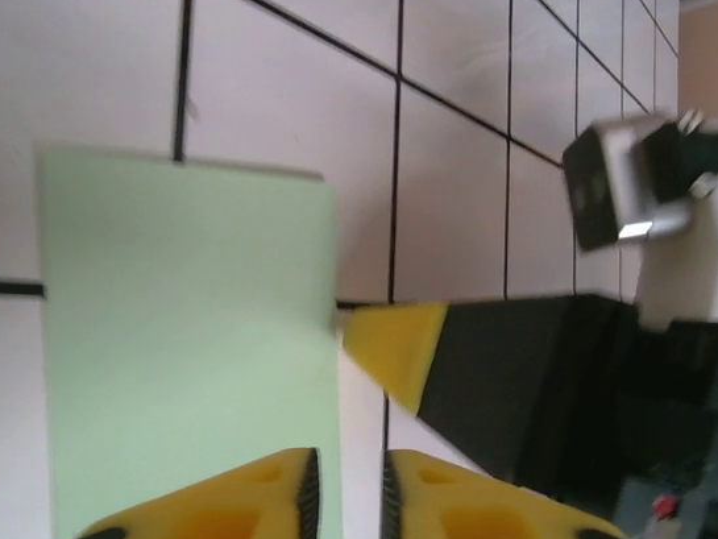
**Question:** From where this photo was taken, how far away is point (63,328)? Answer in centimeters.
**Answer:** 12.8 cm

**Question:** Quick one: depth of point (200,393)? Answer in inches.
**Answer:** 6.1 in

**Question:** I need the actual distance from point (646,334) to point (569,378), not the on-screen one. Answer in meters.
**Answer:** 0.029 m

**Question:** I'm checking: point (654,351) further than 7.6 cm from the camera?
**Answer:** yes

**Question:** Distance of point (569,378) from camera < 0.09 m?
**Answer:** no

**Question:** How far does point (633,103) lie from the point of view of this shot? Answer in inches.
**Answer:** 18.9 in

